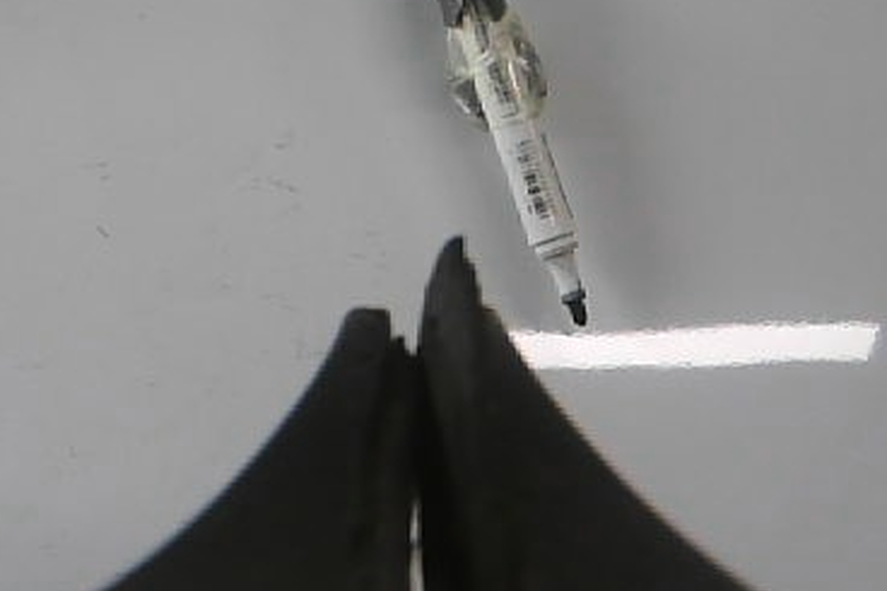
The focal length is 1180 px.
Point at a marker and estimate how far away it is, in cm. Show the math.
Location: (490, 56)
Opposite edges: (479, 124), (546, 95)
Size in the image = √((546 − 479)² + (124 − 95)²) = 73 px
True size ≈ 2.3 cm
Distance = focal length × true size ÷ size in the image = 1180 × 2.3 ÷ 73 = 37.2 cm
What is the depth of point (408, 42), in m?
0.388
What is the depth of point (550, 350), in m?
0.366
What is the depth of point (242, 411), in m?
0.362
